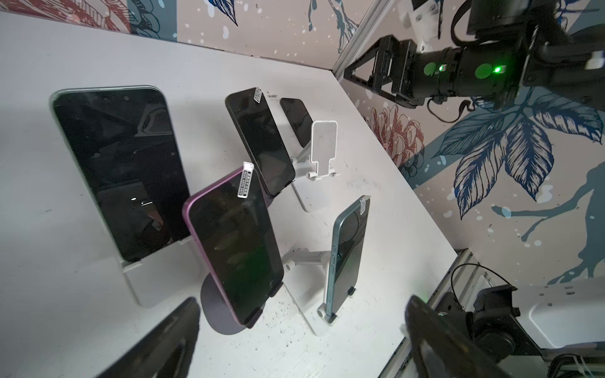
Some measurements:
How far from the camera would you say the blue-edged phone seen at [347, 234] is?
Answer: About 23.5 cm
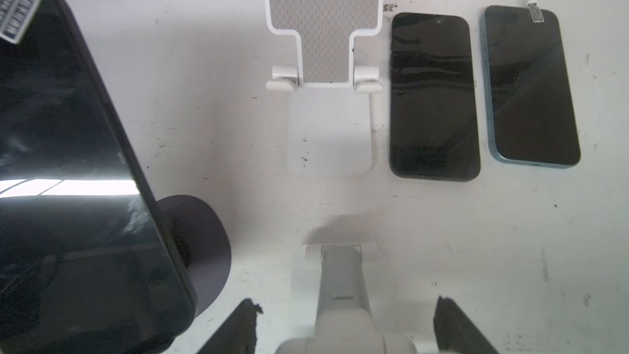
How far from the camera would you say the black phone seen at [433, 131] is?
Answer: About 21.3 cm
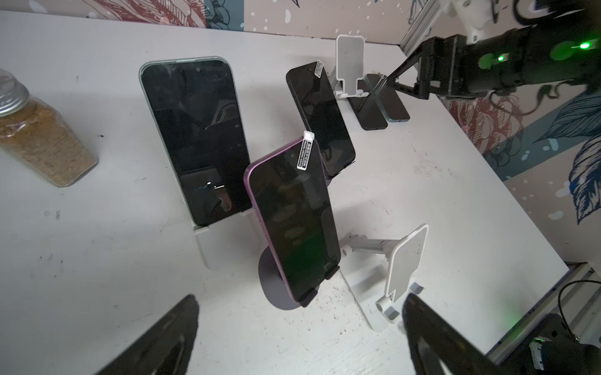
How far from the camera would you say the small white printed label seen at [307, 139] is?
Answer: About 17.5 cm
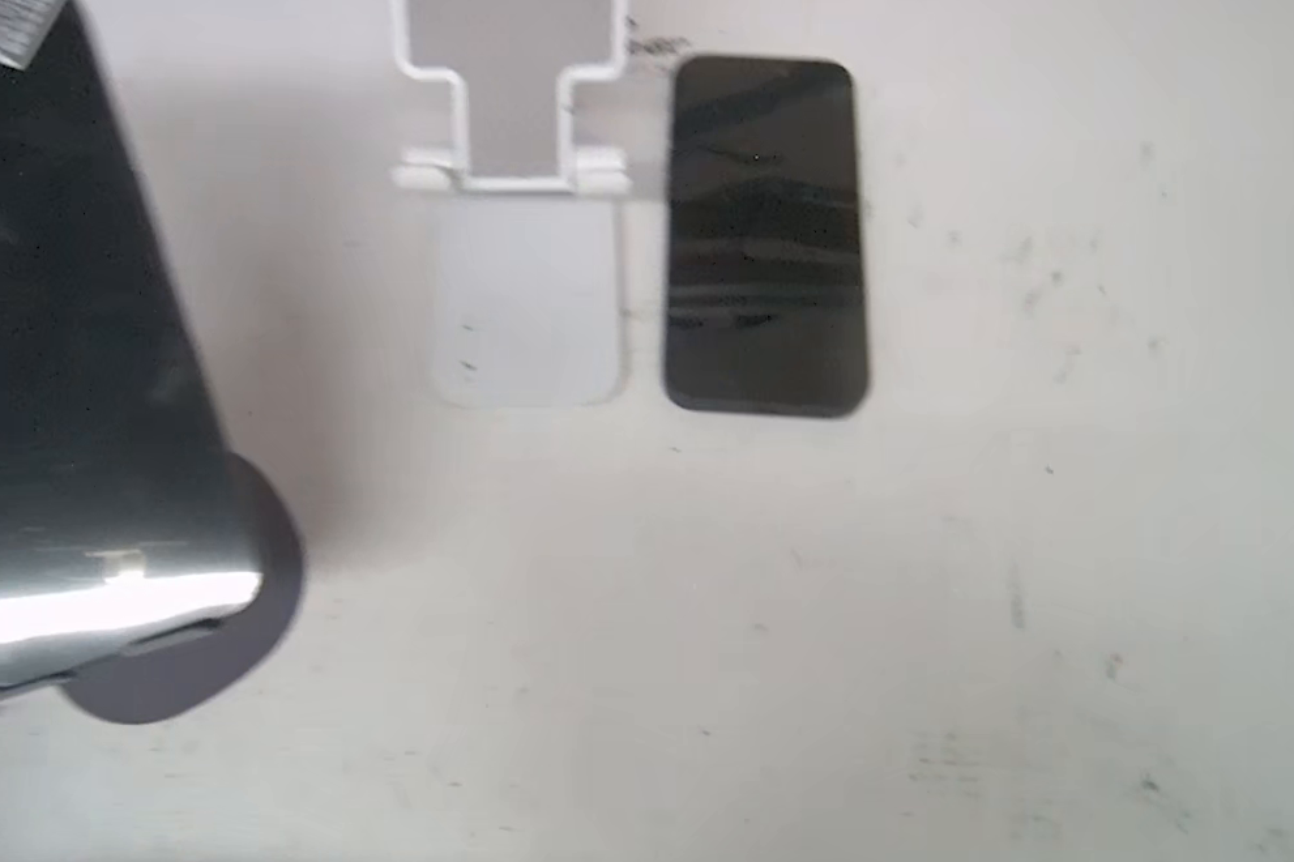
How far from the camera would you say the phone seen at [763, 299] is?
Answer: About 31.2 cm
